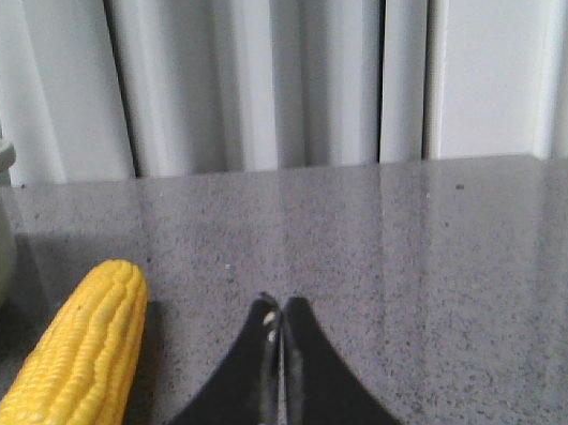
> What do the fingertips have to move, sideways, up/down and forward/back, to reach the yellow corn cob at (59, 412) (mm)?
83 millimeters to the left, 77 millimeters down and 61 millimeters forward
